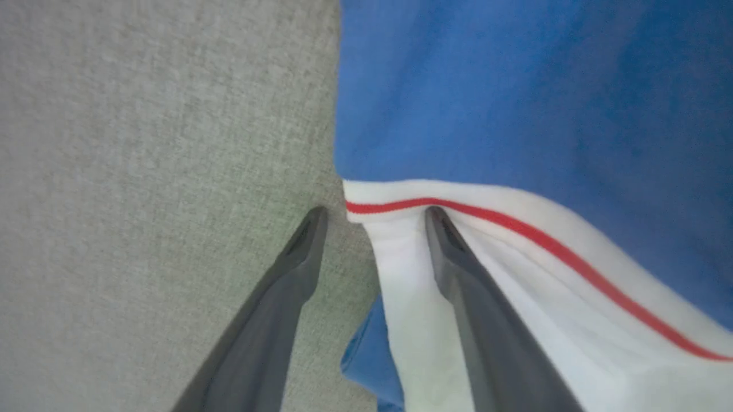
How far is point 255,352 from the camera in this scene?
0.057 metres

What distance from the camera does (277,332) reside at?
0.064 m

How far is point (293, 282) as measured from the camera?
0.074 meters

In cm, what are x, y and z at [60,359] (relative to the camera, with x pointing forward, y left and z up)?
(12.7, 15.0, -8.2)

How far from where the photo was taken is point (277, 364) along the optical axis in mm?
64

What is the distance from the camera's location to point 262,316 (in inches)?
2.47

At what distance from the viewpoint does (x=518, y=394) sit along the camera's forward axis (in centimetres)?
5.1

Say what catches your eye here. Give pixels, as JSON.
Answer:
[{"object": "white sleeve", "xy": [412, 297]}]

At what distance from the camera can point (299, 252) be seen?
0.267ft

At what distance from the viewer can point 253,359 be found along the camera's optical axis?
0.184 ft
